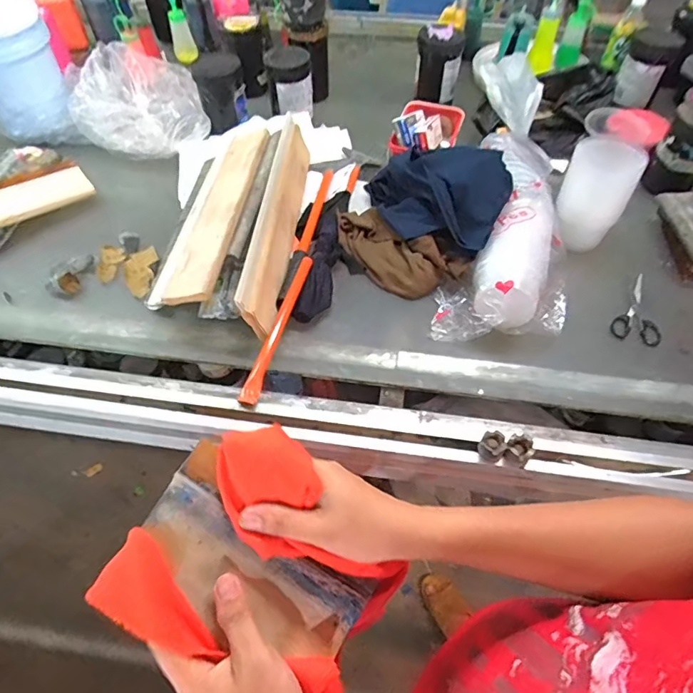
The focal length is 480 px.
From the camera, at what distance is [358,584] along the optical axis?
0.388 metres

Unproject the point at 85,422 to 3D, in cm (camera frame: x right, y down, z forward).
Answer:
(-40.5, 11.8, 75.0)

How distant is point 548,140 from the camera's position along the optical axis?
1083mm

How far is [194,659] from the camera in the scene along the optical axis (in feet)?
1.106

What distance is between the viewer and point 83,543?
1.371 meters

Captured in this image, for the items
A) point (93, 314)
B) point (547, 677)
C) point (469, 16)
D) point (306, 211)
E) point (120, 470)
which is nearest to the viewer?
point (547, 677)

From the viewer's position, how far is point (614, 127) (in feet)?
3.557

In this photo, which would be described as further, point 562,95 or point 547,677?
point 562,95

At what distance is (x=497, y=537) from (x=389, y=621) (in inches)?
40.99

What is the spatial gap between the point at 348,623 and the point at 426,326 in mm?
538

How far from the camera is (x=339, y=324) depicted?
844 millimetres

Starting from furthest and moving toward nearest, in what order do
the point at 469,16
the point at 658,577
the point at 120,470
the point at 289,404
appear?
the point at 120,470 > the point at 469,16 > the point at 289,404 > the point at 658,577

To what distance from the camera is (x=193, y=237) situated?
85.4cm

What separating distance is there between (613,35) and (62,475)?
1.857m

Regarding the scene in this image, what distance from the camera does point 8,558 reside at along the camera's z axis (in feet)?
4.320

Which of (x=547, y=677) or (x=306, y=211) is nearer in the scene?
(x=547, y=677)

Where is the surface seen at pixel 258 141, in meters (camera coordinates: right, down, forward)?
(-0.176, -0.410, 0.966)

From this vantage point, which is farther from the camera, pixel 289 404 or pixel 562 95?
pixel 562 95

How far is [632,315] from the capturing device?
0.822 meters

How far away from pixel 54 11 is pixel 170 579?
59.13 inches

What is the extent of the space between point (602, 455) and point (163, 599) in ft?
1.936

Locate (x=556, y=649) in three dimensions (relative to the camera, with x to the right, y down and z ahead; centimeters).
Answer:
(14.3, 20.7, 33.0)

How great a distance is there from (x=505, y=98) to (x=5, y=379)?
1.081m
